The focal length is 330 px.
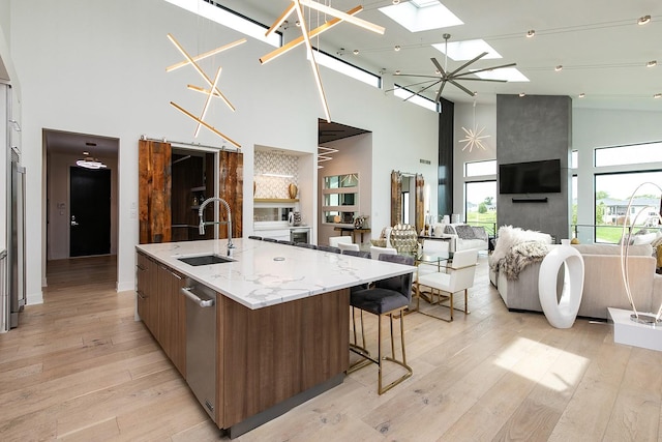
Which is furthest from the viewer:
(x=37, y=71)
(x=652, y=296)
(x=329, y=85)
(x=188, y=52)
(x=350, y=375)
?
(x=329, y=85)

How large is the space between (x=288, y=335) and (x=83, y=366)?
1.86 meters

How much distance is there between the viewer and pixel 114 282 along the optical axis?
5.44 meters

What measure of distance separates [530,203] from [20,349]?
10.0m

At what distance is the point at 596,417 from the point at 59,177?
402 inches

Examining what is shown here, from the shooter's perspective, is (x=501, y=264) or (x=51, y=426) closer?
(x=51, y=426)

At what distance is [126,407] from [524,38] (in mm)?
7197

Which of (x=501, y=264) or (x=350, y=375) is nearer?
(x=350, y=375)

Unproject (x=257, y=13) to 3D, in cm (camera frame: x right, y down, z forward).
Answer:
(-144, -402, 632)

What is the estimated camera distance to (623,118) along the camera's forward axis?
8258 mm

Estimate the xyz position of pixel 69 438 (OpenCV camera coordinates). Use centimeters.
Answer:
(-141, 117, 176)

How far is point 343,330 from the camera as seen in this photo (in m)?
2.23

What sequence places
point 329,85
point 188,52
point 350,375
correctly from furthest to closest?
point 329,85 > point 188,52 > point 350,375

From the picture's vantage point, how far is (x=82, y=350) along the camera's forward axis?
9.32 ft

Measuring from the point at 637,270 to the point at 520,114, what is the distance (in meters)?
6.42

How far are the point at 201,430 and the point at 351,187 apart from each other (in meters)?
7.85

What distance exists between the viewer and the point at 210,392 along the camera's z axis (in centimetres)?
178

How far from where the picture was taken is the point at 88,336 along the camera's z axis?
314 cm

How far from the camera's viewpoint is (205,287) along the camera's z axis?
182 centimetres

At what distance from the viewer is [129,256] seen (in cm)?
508

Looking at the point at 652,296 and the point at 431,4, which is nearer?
the point at 652,296

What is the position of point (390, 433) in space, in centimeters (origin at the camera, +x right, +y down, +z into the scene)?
(33, 119, 182)

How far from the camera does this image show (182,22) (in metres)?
5.48
